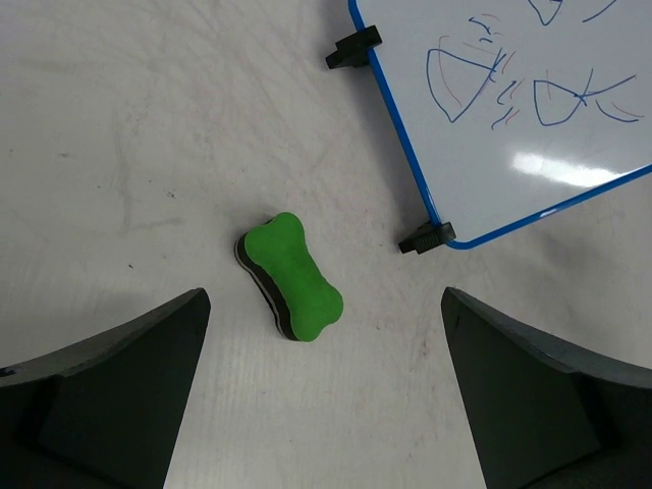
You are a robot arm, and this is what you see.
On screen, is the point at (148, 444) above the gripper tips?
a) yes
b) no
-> b)
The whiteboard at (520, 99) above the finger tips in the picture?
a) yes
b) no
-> a)
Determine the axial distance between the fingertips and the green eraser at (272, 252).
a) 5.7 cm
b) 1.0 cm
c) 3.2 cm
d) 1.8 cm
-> a)
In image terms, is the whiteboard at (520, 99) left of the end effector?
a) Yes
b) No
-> b)
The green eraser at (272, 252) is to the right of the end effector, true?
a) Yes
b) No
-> b)
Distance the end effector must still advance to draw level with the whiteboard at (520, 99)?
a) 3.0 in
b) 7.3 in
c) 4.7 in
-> b)
